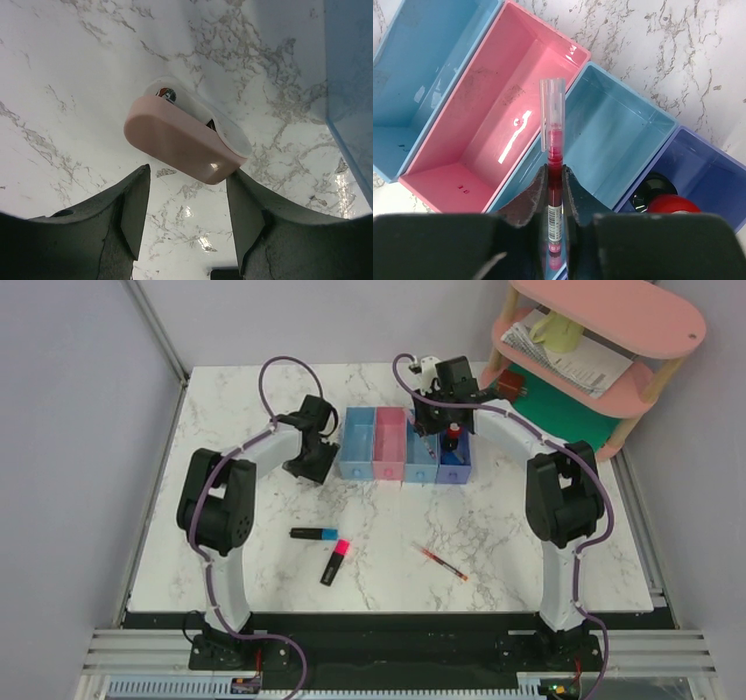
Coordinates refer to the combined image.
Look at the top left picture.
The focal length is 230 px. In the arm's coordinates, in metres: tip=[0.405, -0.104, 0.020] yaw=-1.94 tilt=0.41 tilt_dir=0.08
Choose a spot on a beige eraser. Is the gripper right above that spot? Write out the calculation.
Beige eraser: pixel (181, 146)
Going straight down, the gripper lands at: (189, 162)
Offset right in the picture ≈ 0.002 m
Offset up in the picture ≈ 0.031 m
Picture right, in the arm's axes = (cos(yaw), sin(yaw)) = (cos(-1.94), sin(-1.94)) = (-0.361, -0.933)
Picture up, in the arm's axes = (-sin(yaw), cos(yaw)) = (0.933, -0.361)
Move = offset right * picture right + offset up * picture up = 0.002 * (-0.361, -0.933) + 0.031 * (0.933, -0.361) = (0.028, -0.013) m
New position = tip + move = (0.405, -0.104) + (0.028, -0.013) = (0.433, -0.117) m
Length of the move = sqrt(0.028^2 + (-0.013)^2) = 0.031 m
Lined up (within 0.02 m)? 0.031 >= 0.02, so no
